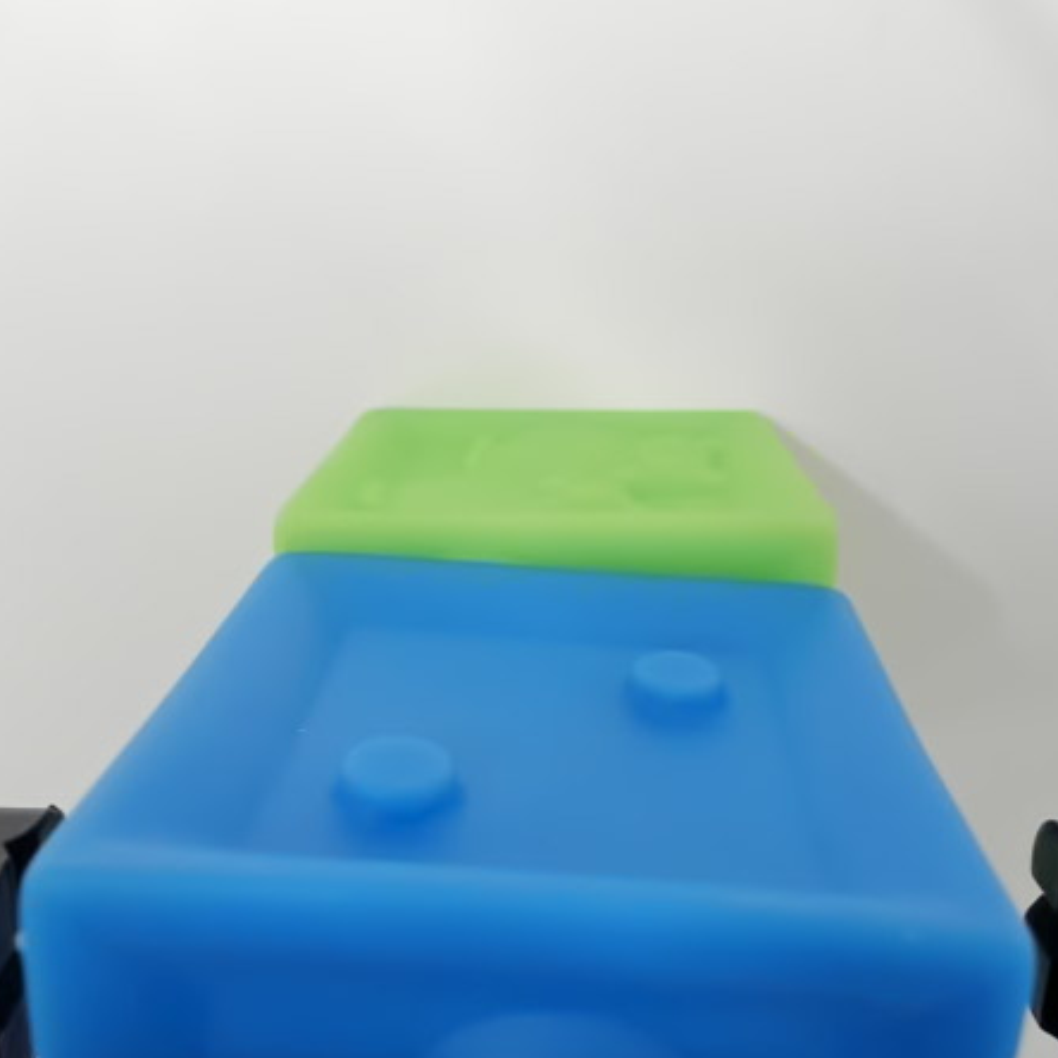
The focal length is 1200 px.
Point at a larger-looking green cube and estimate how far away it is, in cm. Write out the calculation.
Position in the image: (639, 492)
Edge pixels: (319, 470), (823, 501)
Span in pixels = √((823 − 319)² + (501 − 470)²) = 505 px
Physical span ≈ 5.3 cm
Distance = focal length × physical span ÷ span in pixels = 1200 × 5.3 ÷ 505 = 12.6 cm
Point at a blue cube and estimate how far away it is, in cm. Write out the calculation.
Position in the image: (458, 825)
Edge pixels: (63, 826), (966, 826)
Span in pixels = 966 − 63 = 903 px
Physical span ≈ 5.3 cm
Distance = focal length × physical span ÷ span in pixels = 1200 × 5.3 ÷ 903 = 7.0 cm
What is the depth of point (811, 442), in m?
0.161
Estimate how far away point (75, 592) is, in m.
0.167
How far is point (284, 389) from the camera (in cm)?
15.9
